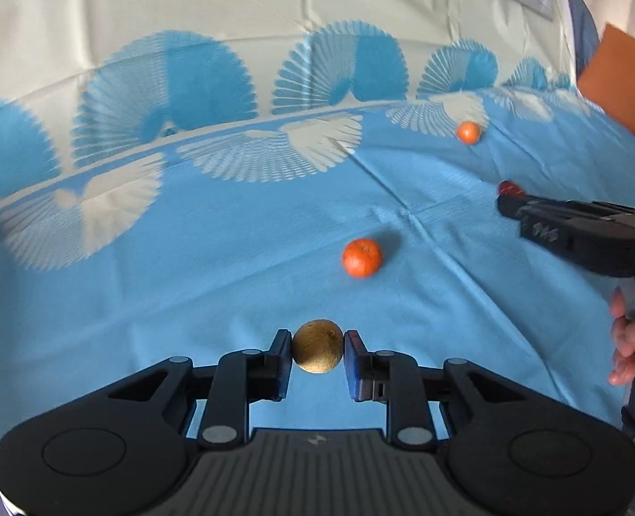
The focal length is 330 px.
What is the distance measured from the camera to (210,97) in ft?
1.336

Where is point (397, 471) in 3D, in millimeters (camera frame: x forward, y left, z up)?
(50, -14, -38)

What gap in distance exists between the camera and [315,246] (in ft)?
1.059

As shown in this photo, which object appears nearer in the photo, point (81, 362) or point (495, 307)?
point (81, 362)

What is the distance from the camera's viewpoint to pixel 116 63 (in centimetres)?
31.2

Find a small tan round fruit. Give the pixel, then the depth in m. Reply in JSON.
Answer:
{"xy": [318, 346], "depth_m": 0.134}

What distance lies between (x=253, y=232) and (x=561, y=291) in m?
0.336

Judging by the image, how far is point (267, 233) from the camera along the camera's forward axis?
332 mm

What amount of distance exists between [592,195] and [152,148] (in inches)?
27.37

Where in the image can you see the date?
(509, 188)

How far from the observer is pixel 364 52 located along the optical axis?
18.55 inches

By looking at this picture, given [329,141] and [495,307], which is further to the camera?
[329,141]

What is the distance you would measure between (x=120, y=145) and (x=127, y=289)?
8.72 inches

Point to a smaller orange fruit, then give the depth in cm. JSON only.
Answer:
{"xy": [469, 132], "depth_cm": 44.9}

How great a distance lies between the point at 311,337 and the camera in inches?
5.32

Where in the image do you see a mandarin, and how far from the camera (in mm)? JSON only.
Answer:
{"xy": [361, 257], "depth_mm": 291}

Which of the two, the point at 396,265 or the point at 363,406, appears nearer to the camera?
the point at 363,406

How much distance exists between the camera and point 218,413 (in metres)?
0.068

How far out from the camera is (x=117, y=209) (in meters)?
0.352

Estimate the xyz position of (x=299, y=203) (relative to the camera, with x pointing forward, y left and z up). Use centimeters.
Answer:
(36.1, 1.9, 6.0)

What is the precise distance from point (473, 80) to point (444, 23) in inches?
6.27
